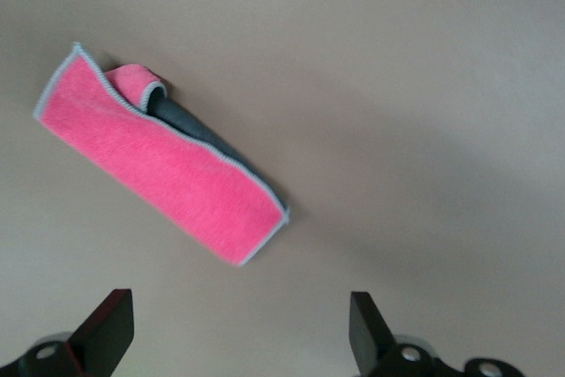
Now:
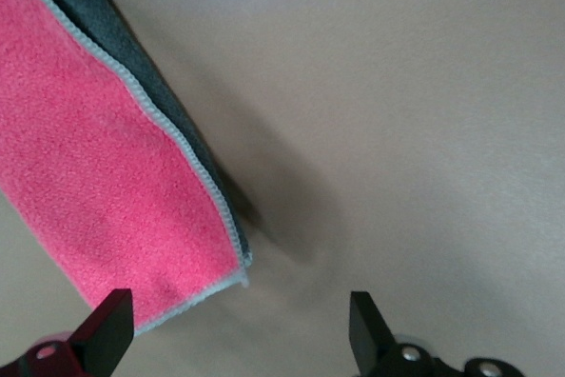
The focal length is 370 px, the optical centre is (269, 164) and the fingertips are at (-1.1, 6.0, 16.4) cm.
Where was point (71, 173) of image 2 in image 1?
[193, 195]
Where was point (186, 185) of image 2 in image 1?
[248, 185]
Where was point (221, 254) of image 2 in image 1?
[274, 211]
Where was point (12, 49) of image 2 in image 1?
[148, 146]
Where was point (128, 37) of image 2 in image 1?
[201, 126]
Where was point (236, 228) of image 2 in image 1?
[277, 198]
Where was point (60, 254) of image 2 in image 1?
[198, 235]
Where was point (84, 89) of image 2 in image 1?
[187, 155]
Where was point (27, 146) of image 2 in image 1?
[169, 189]
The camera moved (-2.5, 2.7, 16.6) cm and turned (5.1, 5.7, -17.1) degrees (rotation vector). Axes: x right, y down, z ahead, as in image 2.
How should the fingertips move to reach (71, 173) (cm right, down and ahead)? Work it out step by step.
Match in image 1: (193, 195)
Lens distortion: small
Without the rotation = (193, 195) rotated by (-5.1, -5.7, 17.1) degrees = (142, 199)
Disparity in x = 142 - 71 = 71 px
Pixels from centre = 142 - 269 = -127 px
Depth = (focal length · move right - pixels from centre · move ahead) / disparity = (370 · (-2.5) - (-127) · 16.6) / 71 = (-925 - (-2108.2)) / 71 = 1183.2 / 71 = 16.7 cm
Right of the camera = (x - centre x) · depth / focal length = (71 - 269) · 16.7 / 370 = -8.9 cm
Down from the camera = (y - centre y) · depth / focal length = (173 - 164) · 16.7 / 370 = 0.4 cm
Offset = (right, down, depth) - fingertips = (-8.9, 0.4, 16.7) - (-1.1, 6.0, 16.4) = (-7.8, -5.6, 0.3) cm
Is that point where the fingertips would close? no
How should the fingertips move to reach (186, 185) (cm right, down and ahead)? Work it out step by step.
Match in image 1: (248, 185)
Lens distortion: small
Without the rotation = (248, 185) rotated by (-5.1, -5.7, 17.1) degrees = (201, 205)
Disparity in y = 205 - 185 = 20 px
Pixels from centre = 205 - 164 = 41 px
Depth = (focal length · move down - pixels from centre · move ahead) / disparity = (370 · 2.7 - 41 · 16.6) / 20 = (999 - 680.6) / 20 = 318.4 / 20 = 15.9 cm
Right of the camera = (x - centre x) · depth / focal length = (186 - 269) · 15.9 / 370 = -3.6 cm
Down from the camera = (y - centre y) · depth / focal length = (185 - 164) · 15.9 / 370 = 0.9 cm
Offset = (right, down, depth) - fingertips = (-3.6, 0.9, 15.9) - (-1.1, 6.0, 16.4) = (-2.5, -5.1, -0.5) cm
Is that point where the fingertips would close? no
